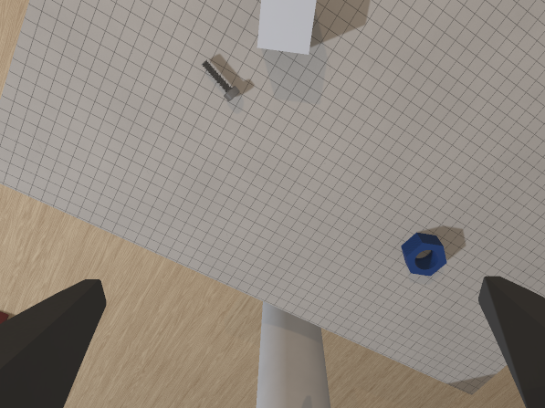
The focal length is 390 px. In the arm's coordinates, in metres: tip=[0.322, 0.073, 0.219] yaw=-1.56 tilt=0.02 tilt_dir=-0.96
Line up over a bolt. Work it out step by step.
Bolt: pixel (222, 82)
Going straight down, the gripper lands at: (285, 103)
Gap right in the image ≈ -0.045 m
Gap up in the image ≈ 0.016 m
Image right, in the arm's axes = (cos(yaw), sin(yaw)) = (cos(-1.56), sin(-1.56)) = (0.011, -1.000)
Image up, in the arm's axes = (-sin(yaw), cos(yaw)) = (1.000, 0.011)
Move = gap right × image right + gap up × image up = -0.045 × (0.011, -1.000) + 0.016 × (1.000, 0.011) = (0.016, 0.045) m
Target = tip + move = (0.322, 0.073) + (0.016, 0.045) = (0.338, 0.118) m
Distance to move = √(0.016² + 0.045²) = 0.048 m
Already lined up (within 0.02 m)? 0.048 ≥ 0.02, so no
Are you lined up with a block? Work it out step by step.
Block: pixel (286, 22)
Going straight down, the gripper lands at: (285, 103)
Gap right in the image ≈ 0.001 m
Gap up in the image ≈ 0.057 m
Image right, in the arm's axes = (cos(yaw), sin(yaw)) = (cos(-1.56), sin(-1.56)) = (0.011, -1.000)
Image up, in the arm's axes = (-sin(yaw), cos(yaw)) = (1.000, 0.011)
Move = gap right × image right + gap up × image up = 0.001 × (0.011, -1.000) + 0.057 × (1.000, 0.011) = (0.057, 0.000) m
Target = tip + move = (0.322, 0.073) + (0.057, 0.000) = (0.379, 0.073) m
Distance to move = √(0.057² + 0.000²) = 0.057 m
Lined up (within 0.02 m)? 0.057 ≥ 0.02, so no
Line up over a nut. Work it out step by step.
Nut: pixel (427, 261)
Going straight down, the gripper lands at: (285, 103)
Gap right in the image ≈ 0.126 m
Gap up in the image ≈ -0.140 m
Image right, in the arm's axes = (cos(yaw), sin(yaw)) = (cos(-1.56), sin(-1.56)) = (0.011, -1.000)
Image up, in the arm's axes = (-sin(yaw), cos(yaw)) = (1.000, 0.011)
Move = gap right × image right + gap up × image up = 0.126 × (0.011, -1.000) + (-0.140) × (1.000, 0.011) = (-0.139, -0.128) m
Target = tip + move = (0.322, 0.073) + (-0.139, -0.128) = (0.183, -0.055) m
Distance to move = √((-0.139)² + (-0.128)²) = 0.189 m
Already lined up (within 0.02 m)? 0.189 ≥ 0.02, so no
